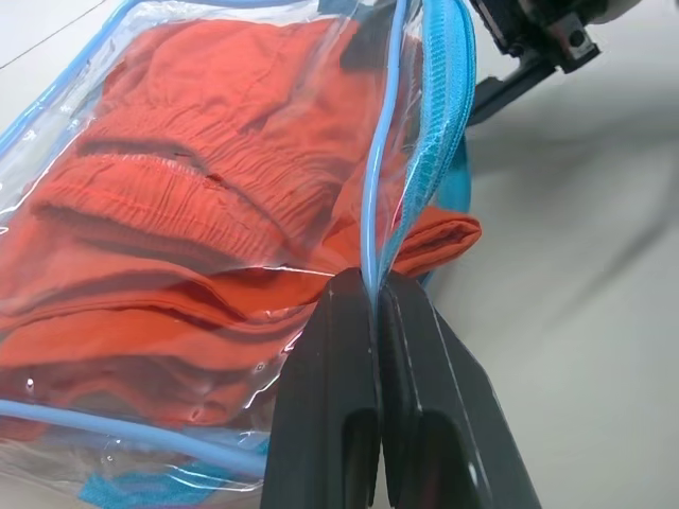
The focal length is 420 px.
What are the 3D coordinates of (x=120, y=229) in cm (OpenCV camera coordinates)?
(-7.2, -0.9, 13.6)

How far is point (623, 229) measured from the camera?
0.189 metres

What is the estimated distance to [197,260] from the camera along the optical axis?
125 mm

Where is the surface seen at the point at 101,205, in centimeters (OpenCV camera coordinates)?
(-8.1, -1.7, 14.0)

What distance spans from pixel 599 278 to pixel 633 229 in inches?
1.37

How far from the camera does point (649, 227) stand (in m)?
0.190

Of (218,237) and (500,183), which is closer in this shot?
(218,237)

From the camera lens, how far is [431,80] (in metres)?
0.108

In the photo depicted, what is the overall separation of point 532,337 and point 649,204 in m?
0.098

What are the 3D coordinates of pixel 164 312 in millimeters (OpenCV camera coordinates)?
(-50, 16, 119)

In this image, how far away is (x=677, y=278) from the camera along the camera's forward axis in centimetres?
17.6

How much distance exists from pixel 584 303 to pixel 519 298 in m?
0.026

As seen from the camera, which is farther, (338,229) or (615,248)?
(615,248)

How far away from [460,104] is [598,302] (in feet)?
0.380

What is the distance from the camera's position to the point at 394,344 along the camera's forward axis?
0.226ft

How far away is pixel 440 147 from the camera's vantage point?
0.101 meters

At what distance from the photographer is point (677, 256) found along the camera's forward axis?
0.181 m

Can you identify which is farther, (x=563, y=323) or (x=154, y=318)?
(x=563, y=323)

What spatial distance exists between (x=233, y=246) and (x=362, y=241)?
0.050 m

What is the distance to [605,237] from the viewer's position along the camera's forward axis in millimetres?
188

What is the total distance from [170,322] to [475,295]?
0.386 ft
